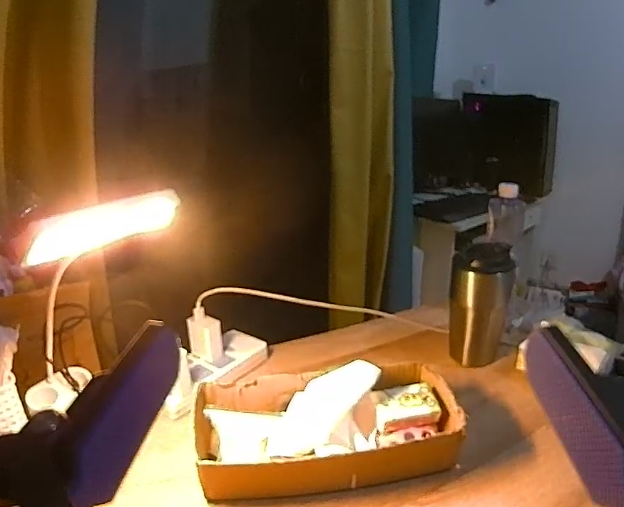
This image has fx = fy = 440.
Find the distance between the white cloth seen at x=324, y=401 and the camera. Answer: 435 millimeters
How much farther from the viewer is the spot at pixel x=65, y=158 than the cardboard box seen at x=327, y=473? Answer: 153 millimeters
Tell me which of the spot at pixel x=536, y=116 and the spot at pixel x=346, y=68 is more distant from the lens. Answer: the spot at pixel x=536, y=116
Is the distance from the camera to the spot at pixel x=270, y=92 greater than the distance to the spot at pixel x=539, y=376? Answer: yes
